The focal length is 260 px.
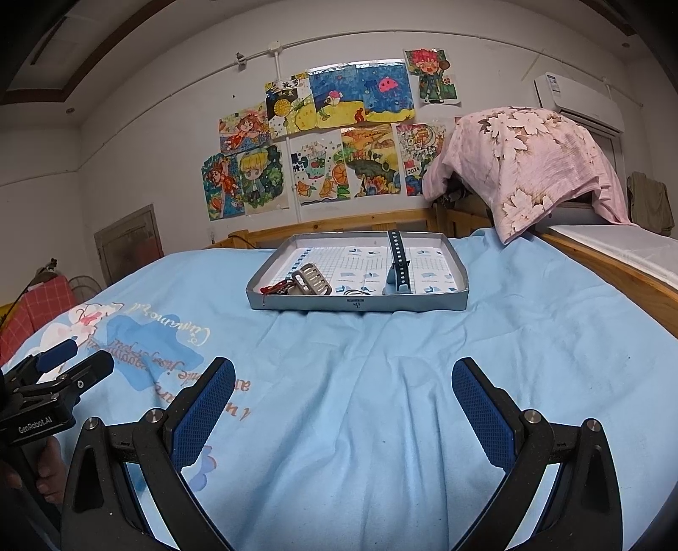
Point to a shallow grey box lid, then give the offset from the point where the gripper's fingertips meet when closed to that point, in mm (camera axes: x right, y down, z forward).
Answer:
(360, 304), offset (27, -10, 241)

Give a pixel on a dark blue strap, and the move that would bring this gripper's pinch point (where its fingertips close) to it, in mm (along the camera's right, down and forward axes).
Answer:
(397, 265), offset (77, -65, 221)

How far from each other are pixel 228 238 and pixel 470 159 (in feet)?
3.81

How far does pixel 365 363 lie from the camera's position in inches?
10.58

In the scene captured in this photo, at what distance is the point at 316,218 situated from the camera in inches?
51.37

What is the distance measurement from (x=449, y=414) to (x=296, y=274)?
0.952ft

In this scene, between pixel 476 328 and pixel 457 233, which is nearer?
pixel 476 328

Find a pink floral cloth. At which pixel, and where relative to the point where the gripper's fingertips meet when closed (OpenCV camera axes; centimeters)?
[526,165], offset (39.8, -29.6, 28.3)

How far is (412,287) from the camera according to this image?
1.371ft

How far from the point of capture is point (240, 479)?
0.13m

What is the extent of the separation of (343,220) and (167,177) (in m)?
1.17

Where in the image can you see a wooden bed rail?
[610, 271]

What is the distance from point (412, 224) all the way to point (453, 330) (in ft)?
3.40

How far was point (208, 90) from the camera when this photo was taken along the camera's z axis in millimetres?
1070

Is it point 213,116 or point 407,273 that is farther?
point 213,116

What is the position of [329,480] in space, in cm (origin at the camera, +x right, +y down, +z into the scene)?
(-0.8, 13.9, 14.9)

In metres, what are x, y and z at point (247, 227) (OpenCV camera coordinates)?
(-0.517, -0.321, 1.356)

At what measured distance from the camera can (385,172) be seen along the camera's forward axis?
3.897 feet

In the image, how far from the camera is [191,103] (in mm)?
1102

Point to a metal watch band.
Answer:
(312, 279)

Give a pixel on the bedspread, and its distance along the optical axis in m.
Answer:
(382, 382), 0.237 m

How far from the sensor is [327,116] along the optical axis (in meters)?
1.11

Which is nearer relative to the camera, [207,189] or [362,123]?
[362,123]
